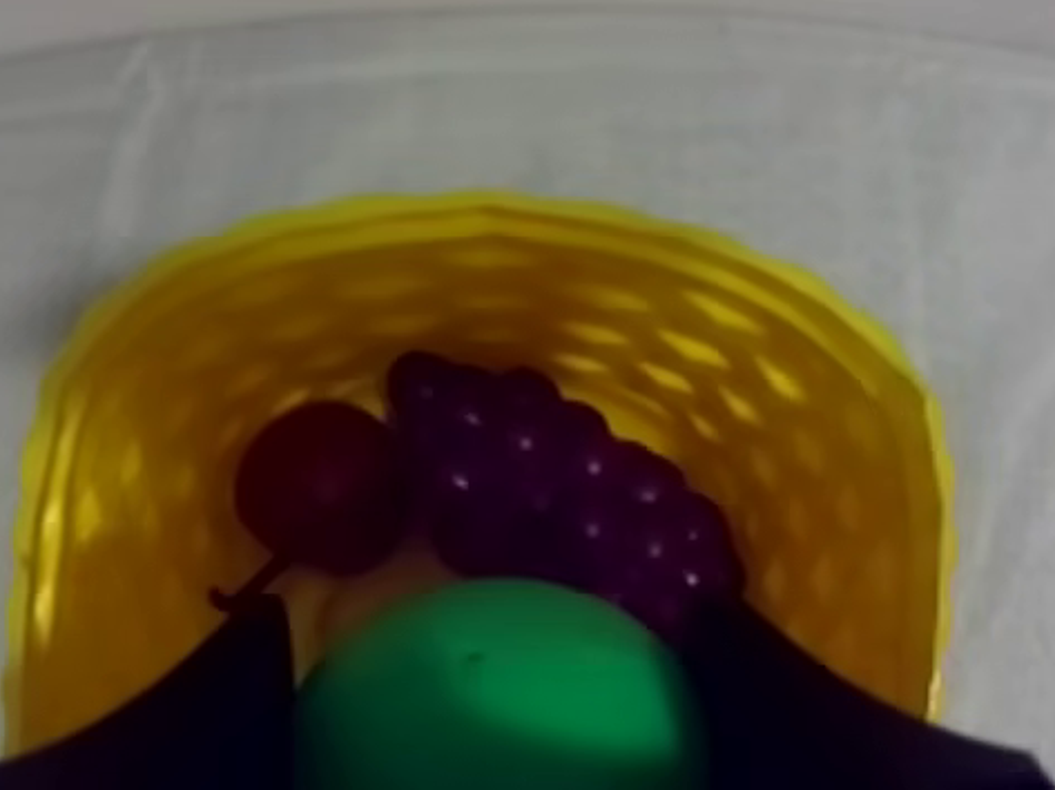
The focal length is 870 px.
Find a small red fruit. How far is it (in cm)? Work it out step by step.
Pixel: (315, 485)
Edge pixels: (307, 405), (327, 573)
Size in the image = √((327 − 307)² + (573 − 405)²) = 169 px
Physical size ≈ 4.9 cm
Depth = focal length × physical size ÷ size in the image = 870 × 4.9 ÷ 169 = 25.2 cm
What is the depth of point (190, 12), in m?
0.322
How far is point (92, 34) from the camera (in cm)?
33.1
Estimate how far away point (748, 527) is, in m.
0.227
